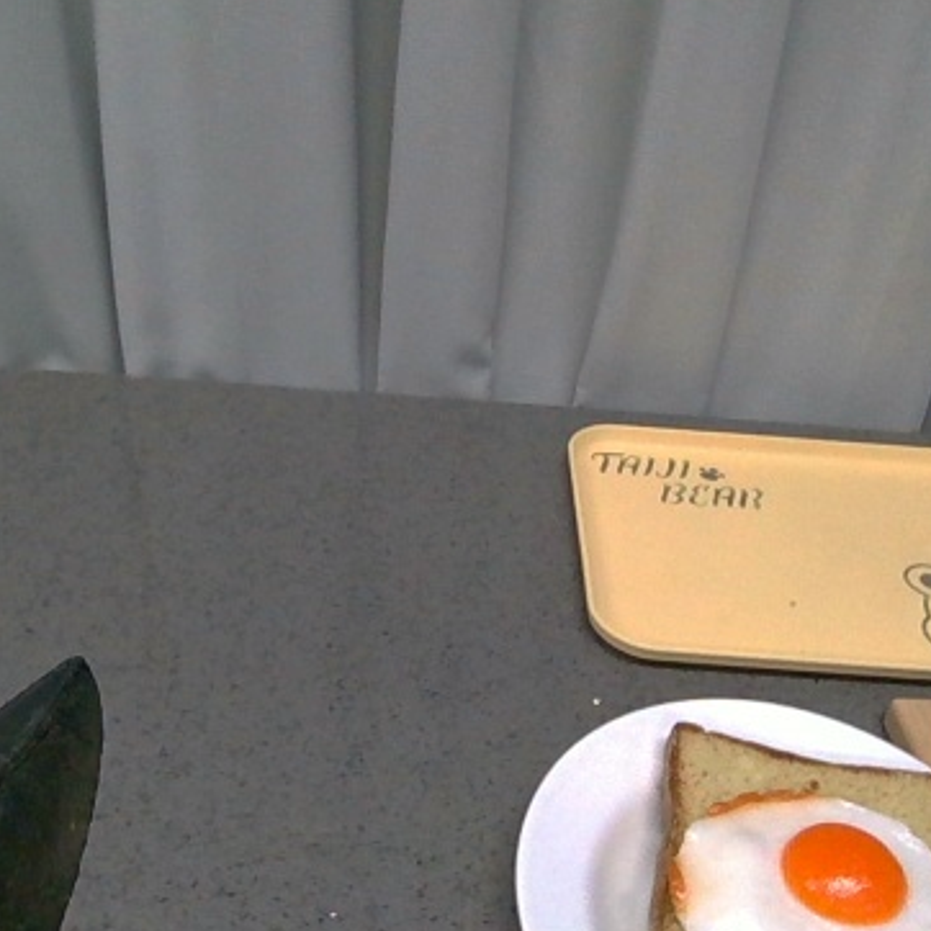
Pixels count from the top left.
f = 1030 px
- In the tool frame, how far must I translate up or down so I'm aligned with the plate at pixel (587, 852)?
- Down by 242 millimetres.
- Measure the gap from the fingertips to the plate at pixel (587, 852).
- 314 millimetres.
